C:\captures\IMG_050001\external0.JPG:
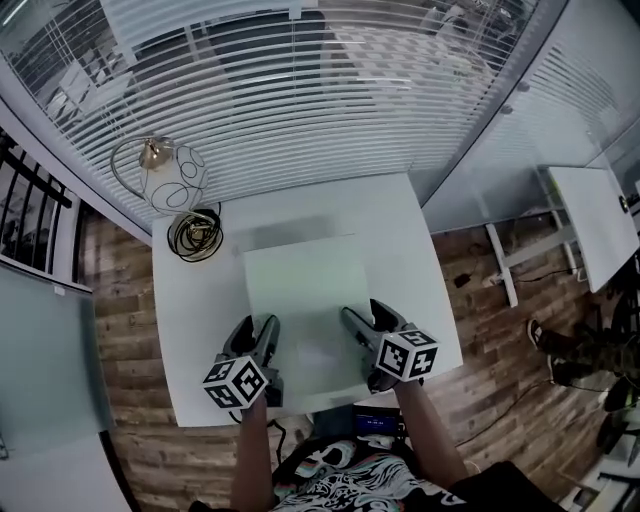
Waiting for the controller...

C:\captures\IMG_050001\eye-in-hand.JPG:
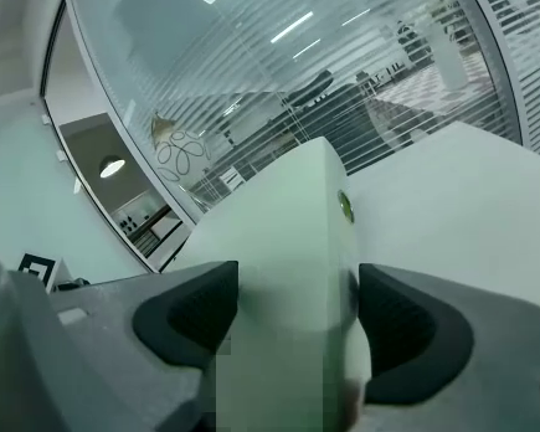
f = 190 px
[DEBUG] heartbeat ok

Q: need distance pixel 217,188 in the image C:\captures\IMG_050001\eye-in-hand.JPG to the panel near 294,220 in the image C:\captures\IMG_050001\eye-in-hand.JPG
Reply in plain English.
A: The estimated distance from the panel near 294,220 in the image C:\captures\IMG_050001\eye-in-hand.JPG to pixel 217,188 in the image C:\captures\IMG_050001\eye-in-hand.JPG is 51.7 cm.
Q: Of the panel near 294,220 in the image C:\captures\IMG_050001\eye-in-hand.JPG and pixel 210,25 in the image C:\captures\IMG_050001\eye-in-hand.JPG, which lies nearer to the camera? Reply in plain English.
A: Of the panel near 294,220 in the image C:\captures\IMG_050001\eye-in-hand.JPG and pixel 210,25 in the image C:\captures\IMG_050001\eye-in-hand.JPG, the shallower in depth is the panel near 294,220 in the image C:\captures\IMG_050001\eye-in-hand.JPG.
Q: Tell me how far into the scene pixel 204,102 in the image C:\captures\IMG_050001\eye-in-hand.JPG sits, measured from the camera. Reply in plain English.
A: The distance between the lens and pixel 204,102 in the image C:\captures\IMG_050001\eye-in-hand.JPG is 43.4 cm.
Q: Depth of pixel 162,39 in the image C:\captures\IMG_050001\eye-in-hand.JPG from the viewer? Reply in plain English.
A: The camera is separated from pixel 162,39 in the image C:\captures\IMG_050001\eye-in-hand.JPG by 35.2 cm.
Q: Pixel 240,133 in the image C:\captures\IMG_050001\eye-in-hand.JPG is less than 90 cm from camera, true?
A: Yes
